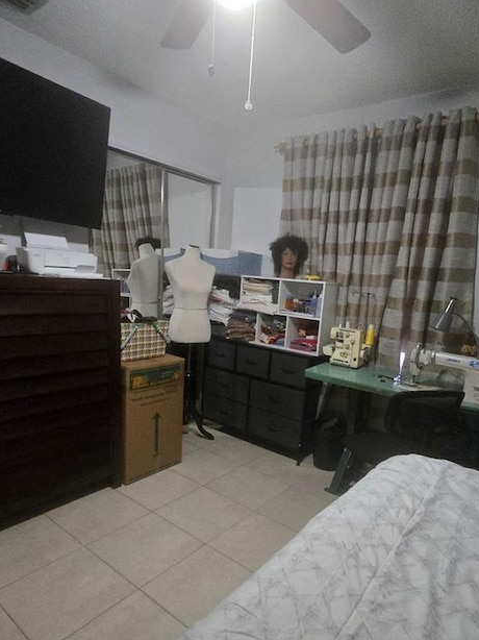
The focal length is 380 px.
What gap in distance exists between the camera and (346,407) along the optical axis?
120 inches

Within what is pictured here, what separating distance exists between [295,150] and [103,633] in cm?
336

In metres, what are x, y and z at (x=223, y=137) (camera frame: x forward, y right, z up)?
(3.83, -0.14, 1.67)

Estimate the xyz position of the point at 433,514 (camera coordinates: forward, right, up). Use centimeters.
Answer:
(103, 57, -57)

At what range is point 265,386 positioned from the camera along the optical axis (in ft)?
9.62

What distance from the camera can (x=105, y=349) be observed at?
7.17 feet

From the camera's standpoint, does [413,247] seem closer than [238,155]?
Yes

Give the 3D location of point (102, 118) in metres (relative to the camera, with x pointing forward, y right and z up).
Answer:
(2.54, -0.84, 1.21)

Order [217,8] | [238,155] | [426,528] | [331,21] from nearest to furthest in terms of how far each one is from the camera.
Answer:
[426,528] < [331,21] < [217,8] < [238,155]

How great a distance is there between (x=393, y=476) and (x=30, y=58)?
298cm

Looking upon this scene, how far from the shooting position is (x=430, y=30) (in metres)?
2.14

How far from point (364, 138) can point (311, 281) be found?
1.10 m

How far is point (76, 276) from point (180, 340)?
99 centimetres

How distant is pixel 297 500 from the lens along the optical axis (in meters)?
2.27

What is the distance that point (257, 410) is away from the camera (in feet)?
9.74

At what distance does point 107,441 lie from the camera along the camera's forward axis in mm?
2223

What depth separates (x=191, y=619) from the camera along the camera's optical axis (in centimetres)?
136

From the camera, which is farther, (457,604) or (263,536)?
(263,536)

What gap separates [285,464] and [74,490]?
4.81ft

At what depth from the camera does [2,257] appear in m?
1.89

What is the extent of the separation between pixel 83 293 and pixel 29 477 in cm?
99

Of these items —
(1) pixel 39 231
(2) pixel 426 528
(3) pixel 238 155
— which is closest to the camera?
(2) pixel 426 528

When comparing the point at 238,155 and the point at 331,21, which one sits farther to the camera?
the point at 238,155
